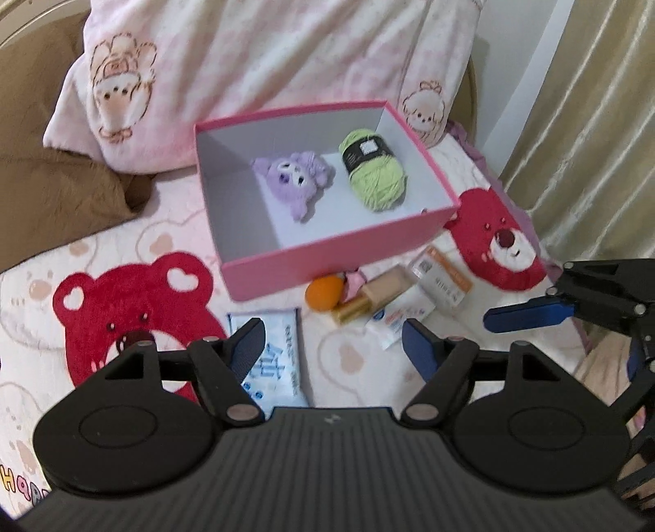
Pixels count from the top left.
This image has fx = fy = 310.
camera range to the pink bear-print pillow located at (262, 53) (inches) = 12.8
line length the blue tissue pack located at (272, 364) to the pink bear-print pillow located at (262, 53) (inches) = 14.8
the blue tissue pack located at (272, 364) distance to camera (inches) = 12.2
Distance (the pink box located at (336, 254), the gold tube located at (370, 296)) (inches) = 2.9
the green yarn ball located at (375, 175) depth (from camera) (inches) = 15.5
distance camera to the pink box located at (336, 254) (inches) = 12.7
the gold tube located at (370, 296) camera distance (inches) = 14.2
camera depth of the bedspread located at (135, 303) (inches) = 12.5
